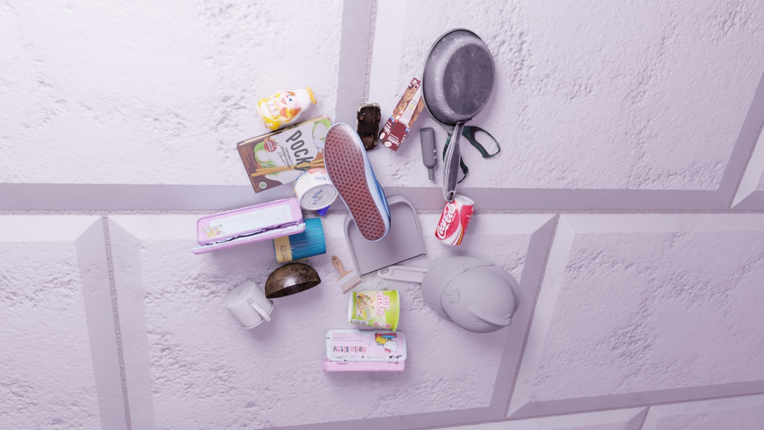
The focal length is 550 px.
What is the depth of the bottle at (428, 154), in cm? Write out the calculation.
Opposite edges: (426, 127), (431, 181)
Actual span ≈ 11.4 cm
Span in the image = sqrt((431 - 426)^2 + (181 - 127)^2) = 54 px
Distance from the camera = focal length * actual span / span in the image = 550 * 11.4 / 54 = 116.1 cm
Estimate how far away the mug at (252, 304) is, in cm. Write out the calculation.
Opposite edges: (238, 285), (269, 321)
Actual span ≈ 10.2 cm
Span in the image = sqrt((269 - 238)^2 + (321 - 285)^2) = 48 px
Distance from the camera = focal length * actual span / span in the image = 550 * 10.2 / 48 = 116.9 cm
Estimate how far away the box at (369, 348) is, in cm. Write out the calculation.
Opposite edges: (325, 350), (406, 350)
Actual span ≈ 19.7 cm
Span in the image = 406 - 325 = 81 px
Distance from the camera = focal length * actual span / span in the image = 550 * 19.7 / 81 = 133.8 cm
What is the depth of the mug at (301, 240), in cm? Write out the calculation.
Opposite edges: (273, 245), (324, 233)
Actual span ≈ 11.1 cm
Span in the image = sqrt((324 - 273)^2 + (245 - 233)^2) = 52 px
Distance from the camera = focal length * actual span / span in the image = 550 * 11.1 / 52 = 117.4 cm
